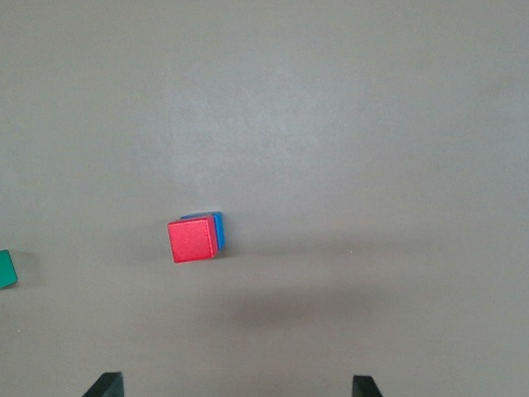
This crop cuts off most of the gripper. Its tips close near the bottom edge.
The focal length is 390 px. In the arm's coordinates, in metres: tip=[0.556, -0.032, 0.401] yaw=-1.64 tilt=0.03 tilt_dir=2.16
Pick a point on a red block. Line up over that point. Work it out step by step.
Red block: pixel (194, 243)
Where the gripper would land: (262, 246)
Gap right in the picture ≈ -0.079 m
Gap up in the picture ≈ 0.020 m
Picture right, in the arm's axes = (cos(yaw), sin(yaw)) = (cos(-1.64), sin(-1.64)) = (-0.069, -0.998)
Picture up, in the arm's axes = (-sin(yaw), cos(yaw)) = (0.998, -0.069)
Move = gap right * picture right + gap up * picture up = -0.079 * (-0.069, -0.998) + 0.020 * (0.998, -0.069) = (0.025, 0.077) m
Goal = tip + move = (0.556, -0.032) + (0.025, 0.077) = (0.581, 0.045) m
Distance to move = sqrt(0.025^2 + 0.077^2) = 0.081 m
Lined up before the move (within 0.02 m)? 0.081 >= 0.02, so no
